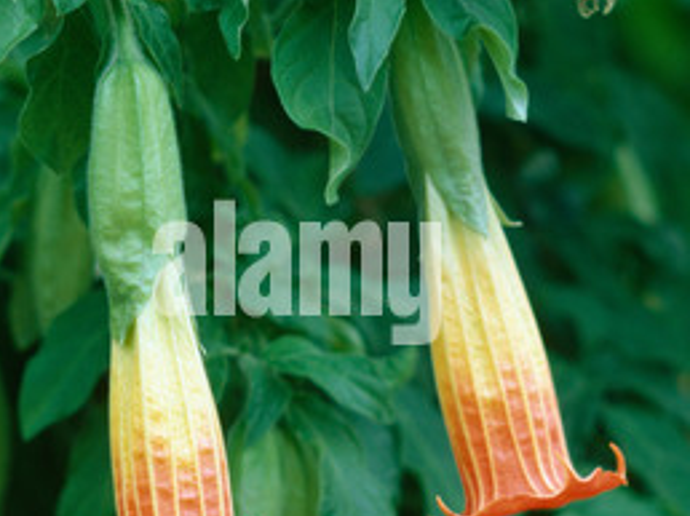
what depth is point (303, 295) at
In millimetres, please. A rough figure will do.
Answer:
881
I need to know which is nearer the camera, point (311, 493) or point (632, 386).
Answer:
point (311, 493)
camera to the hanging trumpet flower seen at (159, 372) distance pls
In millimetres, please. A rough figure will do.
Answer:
723
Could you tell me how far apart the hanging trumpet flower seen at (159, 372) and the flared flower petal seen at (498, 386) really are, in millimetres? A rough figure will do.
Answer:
106
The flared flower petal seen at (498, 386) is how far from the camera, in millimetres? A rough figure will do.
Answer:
743
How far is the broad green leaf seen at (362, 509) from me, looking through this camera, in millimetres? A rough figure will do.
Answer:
813
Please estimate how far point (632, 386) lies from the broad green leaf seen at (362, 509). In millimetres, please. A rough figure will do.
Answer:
262
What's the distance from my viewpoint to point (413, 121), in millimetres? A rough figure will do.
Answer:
759
